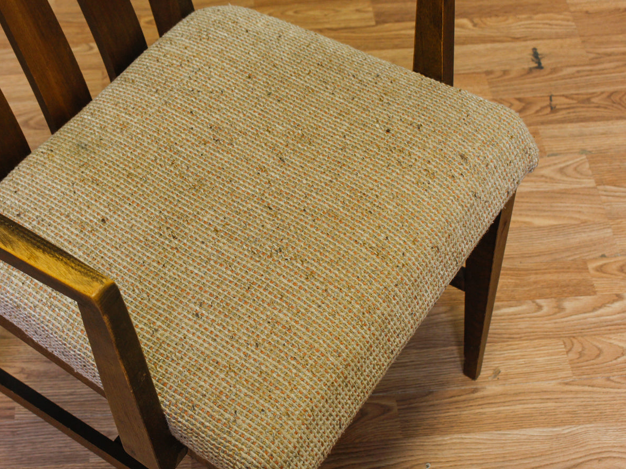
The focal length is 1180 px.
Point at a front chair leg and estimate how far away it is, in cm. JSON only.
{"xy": [483, 290], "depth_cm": 150.3}
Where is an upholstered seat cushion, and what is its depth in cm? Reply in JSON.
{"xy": [257, 228], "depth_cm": 123.7}
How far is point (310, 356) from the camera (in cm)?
116.4
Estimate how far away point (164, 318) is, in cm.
119.0
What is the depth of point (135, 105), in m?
1.34
